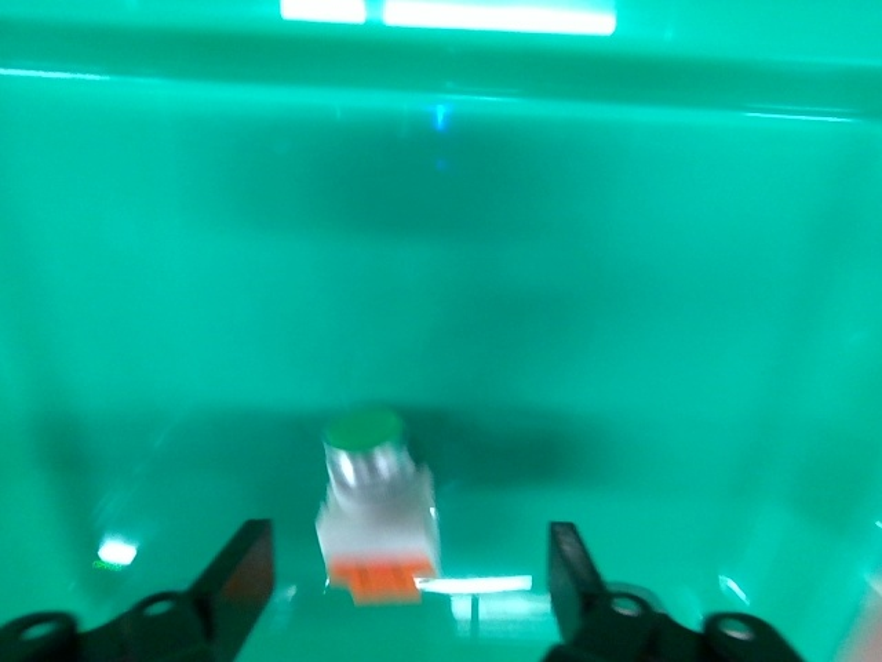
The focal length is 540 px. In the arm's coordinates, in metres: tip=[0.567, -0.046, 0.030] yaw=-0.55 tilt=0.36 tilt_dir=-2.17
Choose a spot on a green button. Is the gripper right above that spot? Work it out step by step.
Green button: at (363, 430)
Spot straight below the gripper: (415, 496)
Error right in the picture: about -0.017 m
Error up in the picture: about 0.019 m
Picture right, in the arm's axes = (cos(yaw), sin(yaw)) = (cos(-0.55), sin(-0.55)) = (0.853, -0.523)
Picture up, in the arm's axes = (-sin(yaw), cos(yaw)) = (0.523, 0.853)
Move = error right * picture right + error up * picture up = -0.017 * (0.853, -0.523) + 0.019 * (0.523, 0.853) = (-0.005, 0.025) m
New position = tip + move = (0.567, -0.046) + (-0.005, 0.025) = (0.562, -0.021) m
Length of the move = sqrt((-0.005)^2 + 0.025^2) = 0.025 m
Lined up (within 0.02 m)? 0.025 >= 0.02, so no
